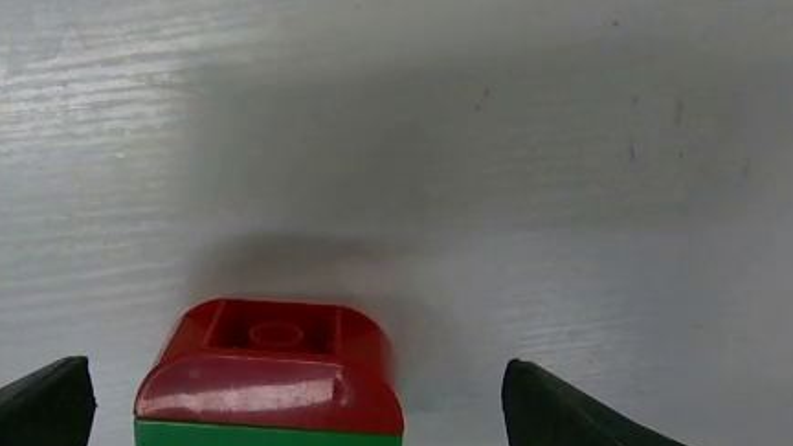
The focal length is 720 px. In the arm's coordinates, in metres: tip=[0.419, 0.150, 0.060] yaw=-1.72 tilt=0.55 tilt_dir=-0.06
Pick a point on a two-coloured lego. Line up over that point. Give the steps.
Two-coloured lego: pixel (270, 388)
Going straight down, the gripper lands at: (300, 349)
Offset right in the image ~ -0.007 m
Offset up in the image ~ -0.009 m
Image right, in the arm's axes = (cos(yaw), sin(yaw)) = (cos(-1.72), sin(-1.72)) = (-0.149, -0.989)
Image up, in the arm's axes = (-sin(yaw), cos(yaw)) = (0.989, -0.149)
Move = offset right * image right + offset up * image up = -0.007 * (-0.149, -0.989) + (-0.009) * (0.989, -0.149) = (-0.008, 0.008) m
Target = tip + move = (0.419, 0.150) + (-0.008, 0.008) = (0.411, 0.158) m
Length of the move = sqrt((-0.008)**2 + 0.008**2) = 0.011 m
Lined up to begin with (within 0.02 m)? 0.011 < 0.02, so yes
